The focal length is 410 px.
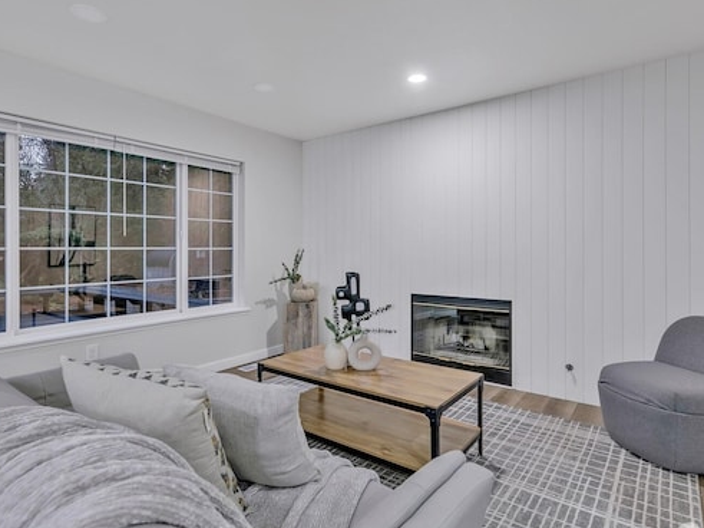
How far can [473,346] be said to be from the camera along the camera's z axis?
3.80 meters

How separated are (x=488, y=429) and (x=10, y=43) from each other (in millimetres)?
3903

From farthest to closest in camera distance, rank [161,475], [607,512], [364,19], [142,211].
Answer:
[142,211] > [364,19] > [607,512] > [161,475]

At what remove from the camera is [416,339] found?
4.09m

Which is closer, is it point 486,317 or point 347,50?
point 347,50

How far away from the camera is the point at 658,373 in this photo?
2.41 m

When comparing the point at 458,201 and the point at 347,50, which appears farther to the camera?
the point at 458,201

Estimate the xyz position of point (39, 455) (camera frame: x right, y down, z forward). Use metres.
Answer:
(-0.52, 0.32, 0.69)

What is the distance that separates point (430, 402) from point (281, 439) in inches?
37.2

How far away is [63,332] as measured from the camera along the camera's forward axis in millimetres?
3056

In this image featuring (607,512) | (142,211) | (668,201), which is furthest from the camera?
(142,211)

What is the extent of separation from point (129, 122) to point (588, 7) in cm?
328

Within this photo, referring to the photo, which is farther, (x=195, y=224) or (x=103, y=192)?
(x=195, y=224)

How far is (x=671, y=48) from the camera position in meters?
2.65

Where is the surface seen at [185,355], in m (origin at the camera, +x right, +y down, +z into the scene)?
(-1.52, 0.83, 3.79)

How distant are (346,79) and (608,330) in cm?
271

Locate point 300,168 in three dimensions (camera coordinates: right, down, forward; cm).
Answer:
(-62, -114, 490)

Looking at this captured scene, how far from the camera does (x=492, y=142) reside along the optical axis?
354 centimetres

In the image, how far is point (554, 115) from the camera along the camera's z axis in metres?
3.24

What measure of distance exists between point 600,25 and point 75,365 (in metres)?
3.02

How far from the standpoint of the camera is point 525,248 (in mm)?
3433

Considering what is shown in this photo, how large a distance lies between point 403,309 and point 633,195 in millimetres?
2133

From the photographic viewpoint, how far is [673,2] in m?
2.14
